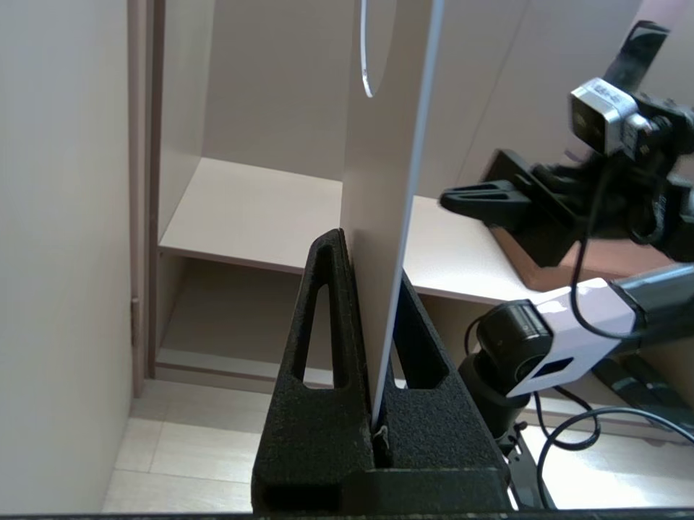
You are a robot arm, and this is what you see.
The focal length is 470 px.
Operator: i need the depth for the spot at (176, 192)
Give it in inches.
Robot: 39.6 in from the camera.
Operator: Compare the depth of the spot at (170, 399) and the spot at (59, 334); which is closer to the camera?
Robot: The spot at (59, 334) is nearer.
Operator: If I'm looking through this camera, how far away is the spot at (689, 307), in inches?
Robot: That's 19.3 in.
Operator: Can you tell how far the spot at (594, 34) is from the camera, in inches?
Robot: It's about 46.7 in away.
Operator: Determine the distance from the spot at (59, 334) to the spot at (176, 192). Give it in inches.
Robot: Approximately 20.3 in.
